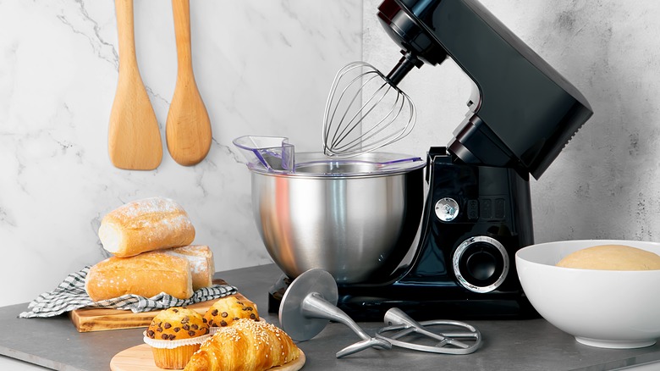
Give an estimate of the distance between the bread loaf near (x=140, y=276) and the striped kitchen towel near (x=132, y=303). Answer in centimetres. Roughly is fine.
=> That's roughly 4 cm.
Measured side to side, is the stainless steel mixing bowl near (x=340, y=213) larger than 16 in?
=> No.
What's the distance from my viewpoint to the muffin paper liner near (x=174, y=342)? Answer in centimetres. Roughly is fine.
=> I'd estimate 126 cm.
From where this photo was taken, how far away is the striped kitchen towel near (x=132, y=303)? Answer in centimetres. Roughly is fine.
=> About 145 cm from the camera.
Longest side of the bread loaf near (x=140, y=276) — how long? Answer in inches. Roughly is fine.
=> Around 5 in long.
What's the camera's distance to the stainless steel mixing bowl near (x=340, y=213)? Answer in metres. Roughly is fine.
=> Around 1.45 m.
